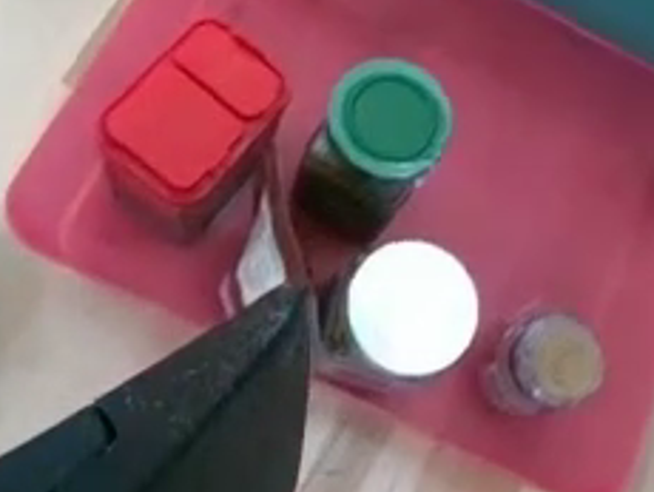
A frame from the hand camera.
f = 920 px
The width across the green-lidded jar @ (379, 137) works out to 1.5 inches.
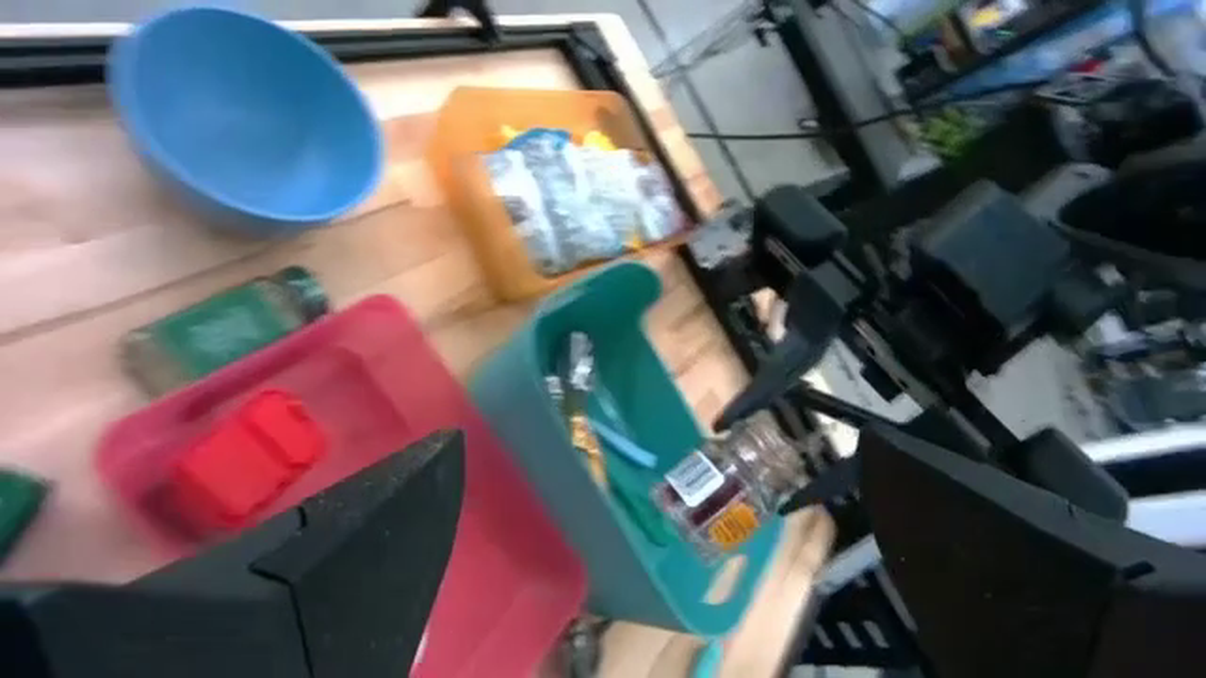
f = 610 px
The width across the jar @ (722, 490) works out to 1.5 inches.
